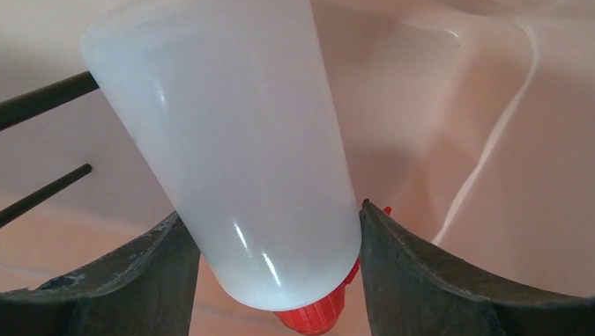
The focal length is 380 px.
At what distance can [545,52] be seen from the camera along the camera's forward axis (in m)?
0.133

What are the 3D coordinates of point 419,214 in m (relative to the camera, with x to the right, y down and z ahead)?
(0.063, 0.024, 0.200)

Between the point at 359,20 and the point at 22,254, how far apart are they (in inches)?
8.48

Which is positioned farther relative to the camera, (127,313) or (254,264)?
(254,264)

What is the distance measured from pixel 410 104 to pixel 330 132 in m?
0.090

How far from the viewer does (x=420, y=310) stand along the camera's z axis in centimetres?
8.3

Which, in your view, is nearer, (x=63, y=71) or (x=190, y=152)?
(x=190, y=152)

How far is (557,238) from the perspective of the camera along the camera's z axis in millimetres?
118

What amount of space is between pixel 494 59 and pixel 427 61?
0.098 feet

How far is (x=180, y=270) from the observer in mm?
110

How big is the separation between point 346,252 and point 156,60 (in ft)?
0.280

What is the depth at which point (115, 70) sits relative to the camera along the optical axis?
89mm

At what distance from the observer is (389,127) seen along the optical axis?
19.8 cm

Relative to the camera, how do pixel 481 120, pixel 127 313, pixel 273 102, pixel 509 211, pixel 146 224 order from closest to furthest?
pixel 127 313 < pixel 273 102 < pixel 509 211 < pixel 481 120 < pixel 146 224

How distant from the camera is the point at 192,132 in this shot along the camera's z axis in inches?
3.77

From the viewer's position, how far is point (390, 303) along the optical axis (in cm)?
10.3

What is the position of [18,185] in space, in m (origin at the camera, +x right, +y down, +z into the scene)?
(-0.166, 0.010, 0.219)

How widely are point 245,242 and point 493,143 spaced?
108 millimetres

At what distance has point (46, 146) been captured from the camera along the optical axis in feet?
0.676

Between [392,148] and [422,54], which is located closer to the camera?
[422,54]

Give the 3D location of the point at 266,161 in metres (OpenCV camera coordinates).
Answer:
(-0.008, -0.002, 0.104)

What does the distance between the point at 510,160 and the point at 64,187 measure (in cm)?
22.4

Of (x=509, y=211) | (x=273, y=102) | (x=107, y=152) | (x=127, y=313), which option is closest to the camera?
(x=127, y=313)
